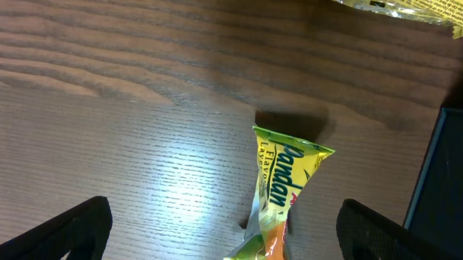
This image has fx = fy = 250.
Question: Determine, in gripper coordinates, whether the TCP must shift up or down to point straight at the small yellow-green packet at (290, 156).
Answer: Down.

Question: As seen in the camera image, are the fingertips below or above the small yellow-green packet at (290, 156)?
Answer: Below.

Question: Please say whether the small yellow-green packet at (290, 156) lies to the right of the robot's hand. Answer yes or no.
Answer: Yes.

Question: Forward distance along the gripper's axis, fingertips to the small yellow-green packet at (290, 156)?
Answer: 7 centimetres.

